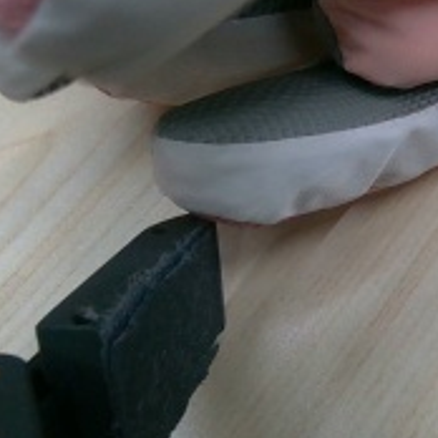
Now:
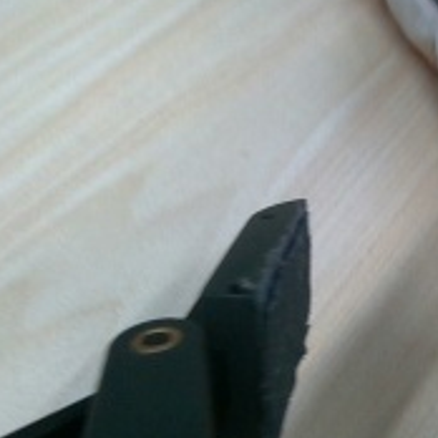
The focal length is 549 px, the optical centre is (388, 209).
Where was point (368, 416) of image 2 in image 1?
[335, 234]
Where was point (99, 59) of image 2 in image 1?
out of view
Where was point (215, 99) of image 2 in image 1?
out of view
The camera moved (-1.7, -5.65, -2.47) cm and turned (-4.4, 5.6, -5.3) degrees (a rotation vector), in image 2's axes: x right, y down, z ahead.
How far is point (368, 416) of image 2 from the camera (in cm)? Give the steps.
Same point in image 1: (335, 234)
Lens distortion: small
Without the rotation = (335, 234) rotated by (4.4, -5.6, 5.3) degrees = (280, 184)
Shift in y = 184 - 416 = -232 px
Pixels from centre = 184 - 209 = -25 px
Depth = (focal length * move down - pixels from centre * move ahead) / shift = (549 * (-5.65) - (-25) * (-2.47)) / (-232) = (-3101.85 - 61.75) / (-232) = -3163.6 / (-232) = 13.6 cm
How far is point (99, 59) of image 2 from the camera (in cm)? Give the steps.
Same point in image 1: out of view, so can't triangulate
Estimated depth ~ 16.6 cm
